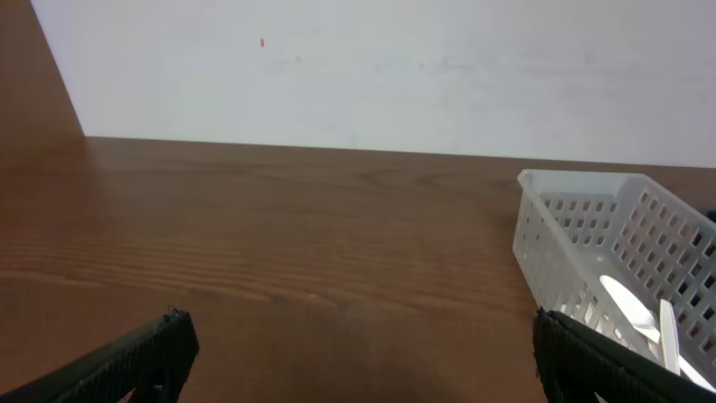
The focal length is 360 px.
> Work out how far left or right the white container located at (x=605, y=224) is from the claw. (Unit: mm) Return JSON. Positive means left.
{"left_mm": -260}
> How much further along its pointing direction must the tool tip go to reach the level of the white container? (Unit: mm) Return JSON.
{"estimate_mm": 263}
